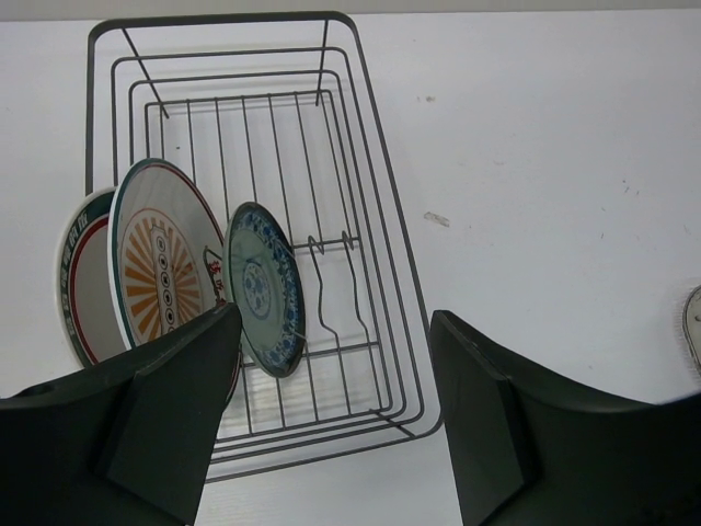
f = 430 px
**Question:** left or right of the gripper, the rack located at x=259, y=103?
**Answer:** left

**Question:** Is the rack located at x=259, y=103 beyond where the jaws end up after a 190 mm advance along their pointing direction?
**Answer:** yes

